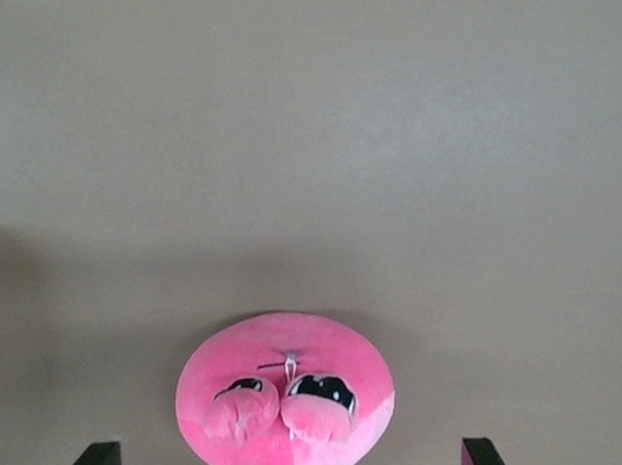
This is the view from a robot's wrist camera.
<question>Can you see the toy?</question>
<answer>Yes</answer>
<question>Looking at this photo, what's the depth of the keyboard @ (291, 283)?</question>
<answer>I'd need a view that shows the keyboard, and this one doesn't.</answer>
